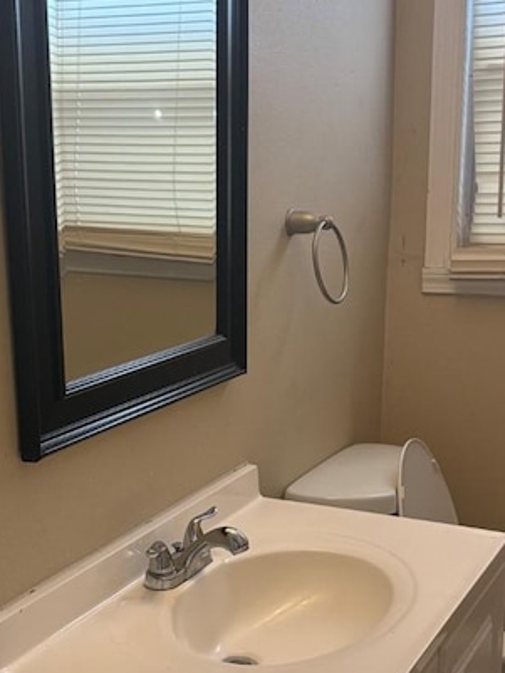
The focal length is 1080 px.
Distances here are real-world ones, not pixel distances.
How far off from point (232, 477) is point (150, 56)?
0.72 m

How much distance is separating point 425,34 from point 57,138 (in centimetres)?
135

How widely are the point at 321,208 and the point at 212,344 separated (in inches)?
21.5

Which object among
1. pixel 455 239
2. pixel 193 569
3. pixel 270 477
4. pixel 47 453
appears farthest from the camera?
pixel 455 239

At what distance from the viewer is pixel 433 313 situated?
101 inches

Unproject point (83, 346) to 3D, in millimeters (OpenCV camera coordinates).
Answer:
(-227, 14, 1435)

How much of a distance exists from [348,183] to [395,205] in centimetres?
29

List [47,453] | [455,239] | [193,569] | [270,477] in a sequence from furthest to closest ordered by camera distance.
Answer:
[455,239] → [270,477] → [193,569] → [47,453]

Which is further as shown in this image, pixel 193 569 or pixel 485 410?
pixel 485 410

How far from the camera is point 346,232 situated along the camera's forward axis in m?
2.33

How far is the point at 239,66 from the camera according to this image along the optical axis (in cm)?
178

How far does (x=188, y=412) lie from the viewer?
1.74m

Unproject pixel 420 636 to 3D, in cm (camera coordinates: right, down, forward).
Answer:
(22, 40, 140)

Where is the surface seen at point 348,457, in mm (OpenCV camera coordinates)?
(206, 263, 2330)

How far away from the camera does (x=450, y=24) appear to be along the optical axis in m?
2.49

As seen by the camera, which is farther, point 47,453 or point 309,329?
point 309,329

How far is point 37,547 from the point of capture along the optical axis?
1395 millimetres

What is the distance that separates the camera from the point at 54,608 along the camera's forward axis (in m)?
1.40

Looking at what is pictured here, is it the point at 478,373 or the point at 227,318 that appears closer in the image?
the point at 227,318

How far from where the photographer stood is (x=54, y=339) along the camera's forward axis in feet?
4.49

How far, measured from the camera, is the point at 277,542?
1.74 m

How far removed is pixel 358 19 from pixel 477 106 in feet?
1.24

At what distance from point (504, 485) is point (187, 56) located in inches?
54.5
